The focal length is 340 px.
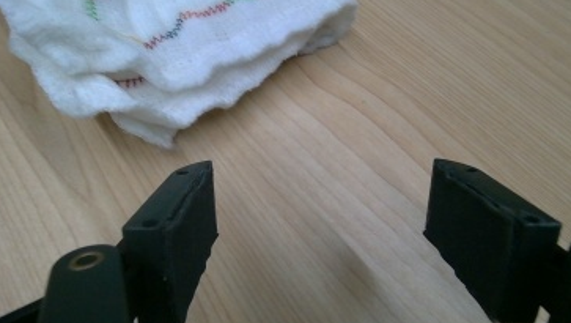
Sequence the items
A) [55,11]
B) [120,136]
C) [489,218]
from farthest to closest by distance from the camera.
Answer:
[120,136], [55,11], [489,218]

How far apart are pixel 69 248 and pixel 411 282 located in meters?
0.12

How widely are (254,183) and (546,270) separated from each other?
0.10 meters

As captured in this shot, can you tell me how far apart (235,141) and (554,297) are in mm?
114

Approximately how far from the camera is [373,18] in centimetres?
19.2

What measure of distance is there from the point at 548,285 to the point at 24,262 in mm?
147

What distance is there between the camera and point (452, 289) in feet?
0.41

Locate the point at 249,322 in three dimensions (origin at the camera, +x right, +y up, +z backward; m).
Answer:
(-0.012, -0.053, -0.114)

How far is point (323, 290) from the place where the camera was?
0.396ft

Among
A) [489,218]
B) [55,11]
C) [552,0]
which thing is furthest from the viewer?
[552,0]

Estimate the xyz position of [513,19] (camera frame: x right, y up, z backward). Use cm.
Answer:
(14.1, 8.7, -20.5)

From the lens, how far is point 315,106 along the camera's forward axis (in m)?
0.16

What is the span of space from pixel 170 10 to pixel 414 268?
0.475 ft

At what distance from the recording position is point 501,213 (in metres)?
0.07

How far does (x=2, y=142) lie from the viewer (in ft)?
0.44

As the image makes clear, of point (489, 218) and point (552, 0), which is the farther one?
point (552, 0)

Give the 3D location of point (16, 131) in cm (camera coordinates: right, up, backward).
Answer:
(-10.7, 1.2, -13.8)

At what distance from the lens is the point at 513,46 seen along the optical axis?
0.19 metres

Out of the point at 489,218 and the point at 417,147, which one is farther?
the point at 417,147

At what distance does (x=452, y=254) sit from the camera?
0.08 metres

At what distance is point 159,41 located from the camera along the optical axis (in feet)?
0.46

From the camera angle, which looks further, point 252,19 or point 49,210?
point 252,19

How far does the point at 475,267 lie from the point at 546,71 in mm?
168
